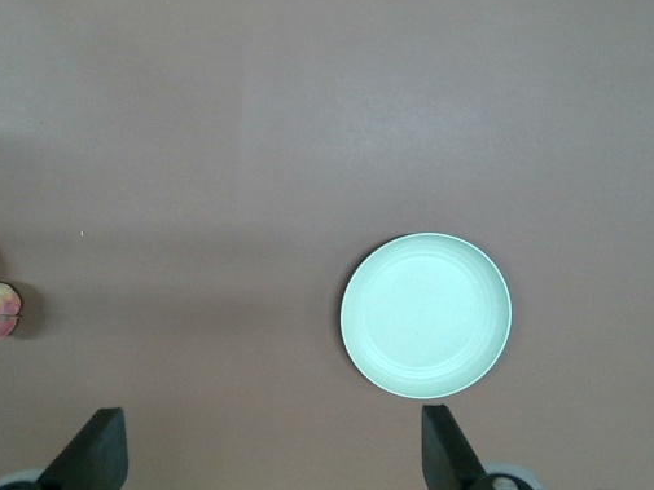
Straight-line distance, the surface at <604, 119> to the surface at <118, 326>: 0.698 m.
As the crow flies, the surface at <70, 413> to the surface at <113, 338> is 0.130 m.
The camera sees the surface at <604, 119> at a depth of 0.650 m.
The distance between the lens and the surface at <113, 338> is 0.679 m.
